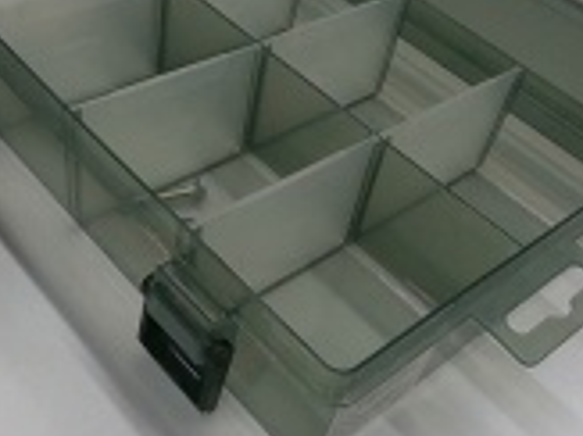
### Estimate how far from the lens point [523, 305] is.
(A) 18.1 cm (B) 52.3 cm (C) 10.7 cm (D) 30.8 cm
A

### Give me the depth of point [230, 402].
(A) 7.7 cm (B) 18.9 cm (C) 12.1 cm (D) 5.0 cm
B

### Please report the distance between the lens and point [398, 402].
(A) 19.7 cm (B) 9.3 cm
A

